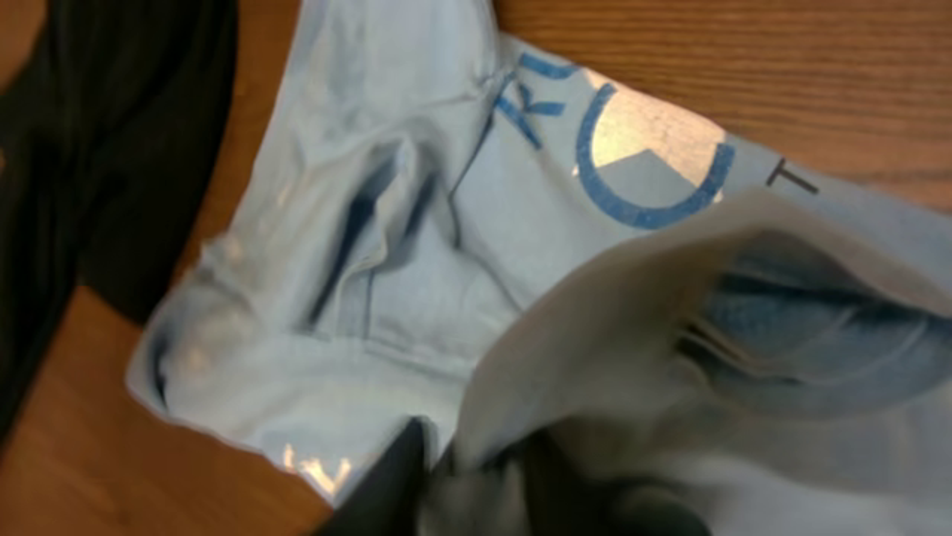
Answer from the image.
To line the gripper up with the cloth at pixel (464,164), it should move 0.4 centimetres left and 2.5 centimetres up.
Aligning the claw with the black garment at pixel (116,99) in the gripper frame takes 25.8 centimetres left and 3.8 centimetres up.
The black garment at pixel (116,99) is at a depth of 34.4 centimetres.
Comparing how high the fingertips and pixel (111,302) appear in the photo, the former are lower.
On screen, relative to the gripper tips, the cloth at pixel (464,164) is higher.
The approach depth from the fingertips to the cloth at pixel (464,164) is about 13.2 centimetres.
